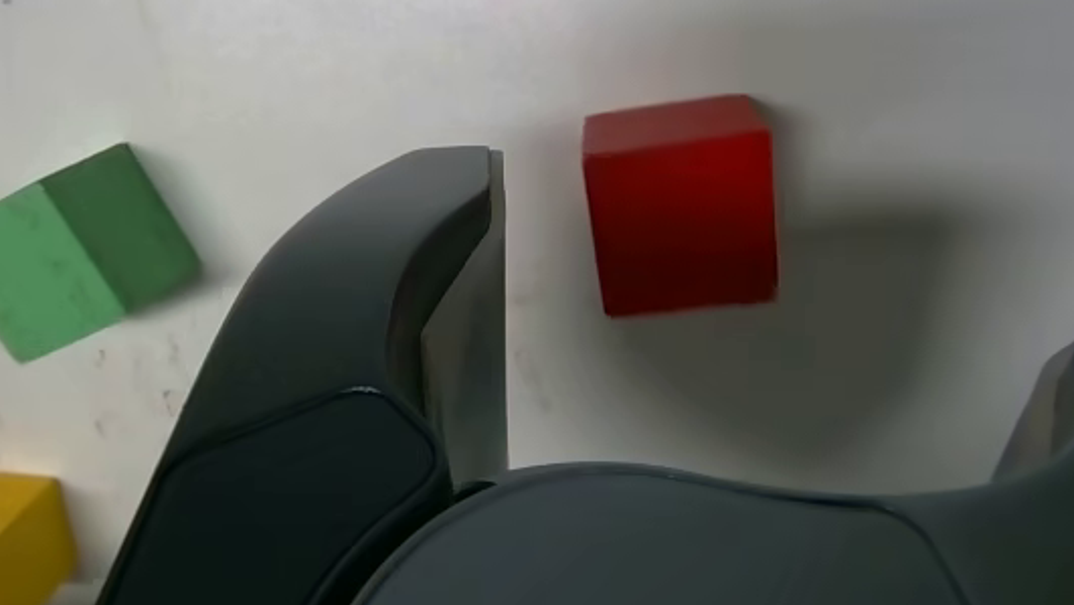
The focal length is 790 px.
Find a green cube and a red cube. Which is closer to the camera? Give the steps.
Green cube: pixel (83, 245), depth ≈ 20.8 cm
Red cube: pixel (676, 173), depth ≈ 17.1 cm
Compare the depths: 17.1 < 20.8
Answer: red cube
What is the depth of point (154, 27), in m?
0.214
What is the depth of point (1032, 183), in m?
0.202
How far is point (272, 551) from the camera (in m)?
0.064
